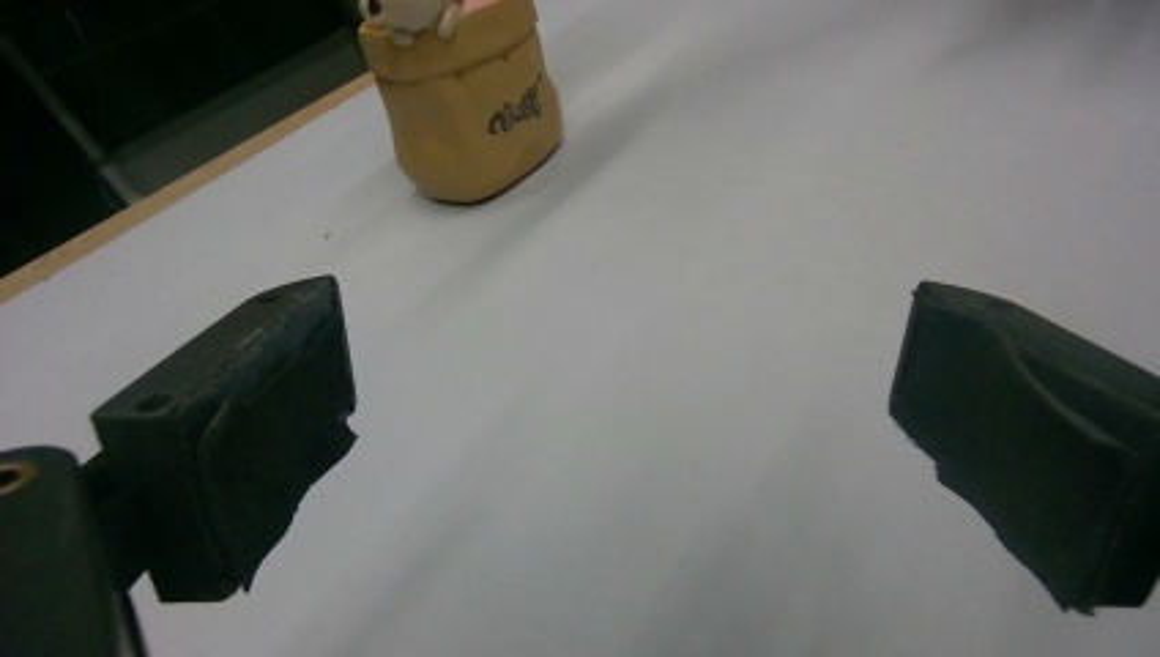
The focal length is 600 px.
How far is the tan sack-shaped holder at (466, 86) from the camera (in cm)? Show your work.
Real span ≈ 6.9 cm
Edge pixels: (450, 37), (491, 196)
Span in the image = √((491 - 450)² + (196 - 37)²) = 164 px
Distance from the camera = focal length × real span / span in the image = 600 × 6.9 / 164 = 25.2 cm
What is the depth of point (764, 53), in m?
0.33
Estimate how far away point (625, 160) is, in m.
0.28
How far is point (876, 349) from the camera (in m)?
0.17
